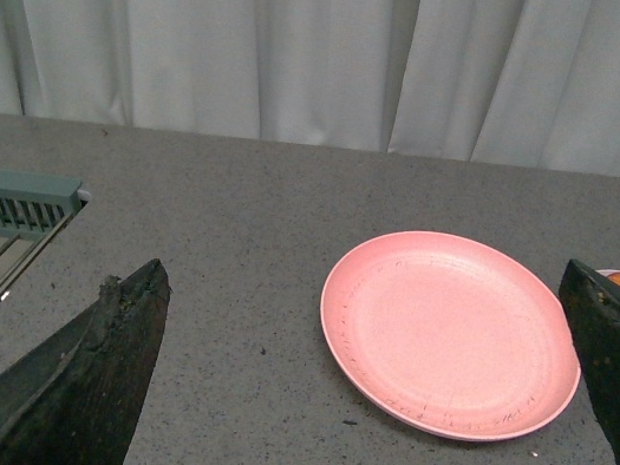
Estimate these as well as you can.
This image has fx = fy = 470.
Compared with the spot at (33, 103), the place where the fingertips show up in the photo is lower.
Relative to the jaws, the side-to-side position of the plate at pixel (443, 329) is 4.3 in right.
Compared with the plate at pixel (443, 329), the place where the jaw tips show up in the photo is higher.
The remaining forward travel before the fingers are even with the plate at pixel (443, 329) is 9.3 in.
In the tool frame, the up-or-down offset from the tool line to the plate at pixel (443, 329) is 10.5 in down.
